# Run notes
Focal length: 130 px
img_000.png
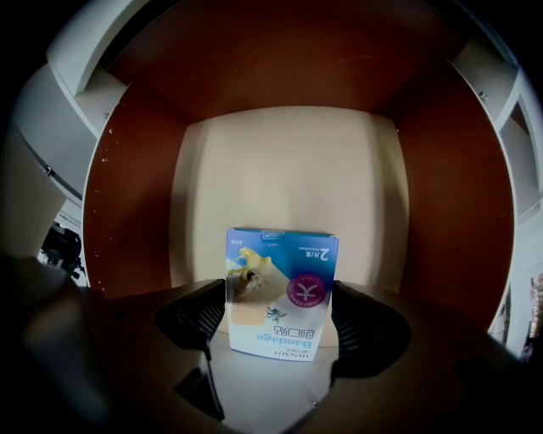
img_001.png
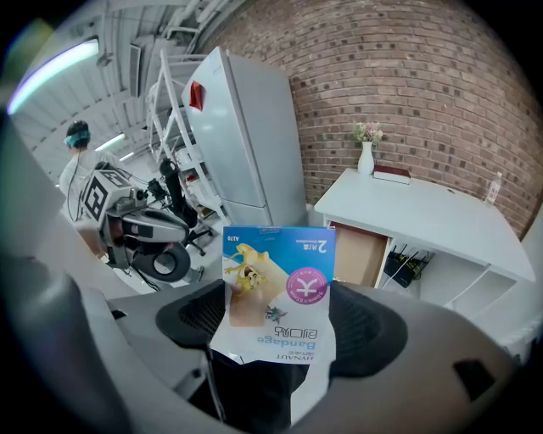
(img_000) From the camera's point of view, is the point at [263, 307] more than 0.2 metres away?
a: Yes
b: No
b: No
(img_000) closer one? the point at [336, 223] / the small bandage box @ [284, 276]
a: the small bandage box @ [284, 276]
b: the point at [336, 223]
a: the small bandage box @ [284, 276]
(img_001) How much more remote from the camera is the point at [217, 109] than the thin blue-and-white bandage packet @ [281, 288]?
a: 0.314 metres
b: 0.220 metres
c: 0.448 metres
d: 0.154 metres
c: 0.448 metres
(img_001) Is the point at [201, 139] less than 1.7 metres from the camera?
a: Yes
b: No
a: Yes
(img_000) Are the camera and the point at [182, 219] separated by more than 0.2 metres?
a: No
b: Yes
a: No
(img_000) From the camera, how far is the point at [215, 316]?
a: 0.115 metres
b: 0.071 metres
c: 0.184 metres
b: 0.071 metres
